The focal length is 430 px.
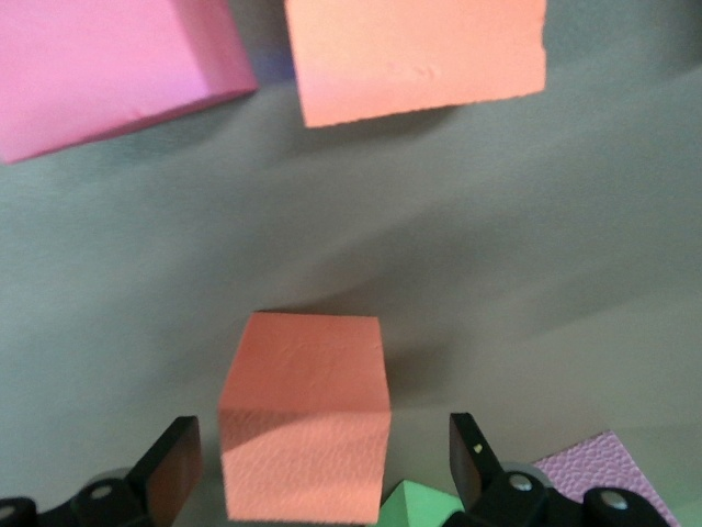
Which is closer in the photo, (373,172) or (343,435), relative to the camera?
(343,435)

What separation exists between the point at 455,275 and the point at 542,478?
0.09 m

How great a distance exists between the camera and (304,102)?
0.341 ft

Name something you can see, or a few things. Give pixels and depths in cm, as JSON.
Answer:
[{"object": "orange block", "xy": [308, 412], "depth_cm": 14.4}]

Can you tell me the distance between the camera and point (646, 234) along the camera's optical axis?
179 mm

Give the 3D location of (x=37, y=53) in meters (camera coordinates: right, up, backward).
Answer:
(-0.074, 0.049, -0.098)

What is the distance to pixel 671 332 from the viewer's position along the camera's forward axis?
0.20m

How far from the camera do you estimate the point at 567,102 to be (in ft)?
0.52

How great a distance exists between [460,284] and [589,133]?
0.08 meters

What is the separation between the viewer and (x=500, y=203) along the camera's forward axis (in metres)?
0.17

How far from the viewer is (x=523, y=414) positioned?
0.22 meters

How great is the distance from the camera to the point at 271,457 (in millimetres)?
149

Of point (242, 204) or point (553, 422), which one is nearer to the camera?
point (242, 204)

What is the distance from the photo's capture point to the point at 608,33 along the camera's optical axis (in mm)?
148

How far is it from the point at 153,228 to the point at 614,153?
19.1 centimetres

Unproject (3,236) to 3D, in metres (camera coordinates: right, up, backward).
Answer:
(-0.151, 0.012, -0.182)

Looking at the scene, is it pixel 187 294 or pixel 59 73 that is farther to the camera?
pixel 187 294

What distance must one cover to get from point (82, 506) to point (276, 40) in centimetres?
15.0
